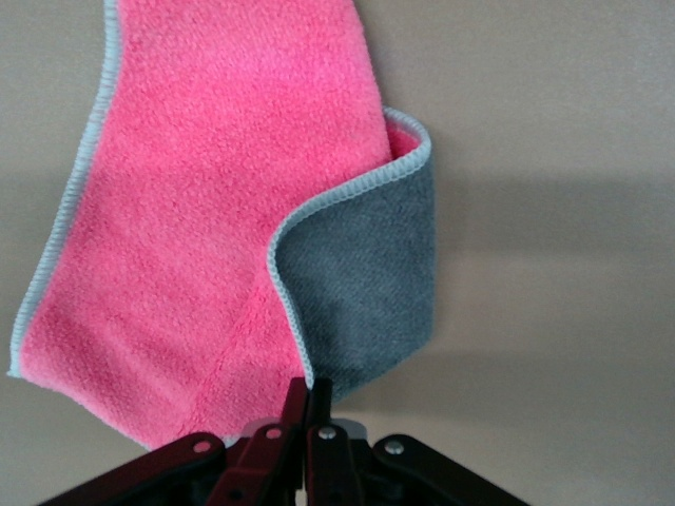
**Question:** Which of the spot at column 80, row 361 and the spot at column 348, row 271 is the camera farther from?
**Answer:** spot at column 80, row 361

**Question:** How far is the towel seen at column 222, row 221 away from the spot at column 369, row 407? Use inches.
**Answer:** 4.2

**Question:** Checking: how far is the towel seen at column 222, row 221 from my camera right now? Use inches.
**Answer:** 6.4

**Question:** What's the camera depth reading for the spot at column 128, row 267? Use inches.
**Answer:** 6.9

**Question:** Does the spot at column 280, row 380 appear closer to the camera than the spot at column 444, row 27 in this picture?
**Answer:** no

**Question:** From the camera, how far is the spot at column 3, row 250? Use inches.
**Answer:** 7.1

**Question:** What is the distance between the camera and the spot at column 369, row 407? Use inches.
**Answer:** 7.4

**Question:** dist the spot at column 280, row 380 to the spot at column 80, row 361? Use inches.
**Answer:** 3.8

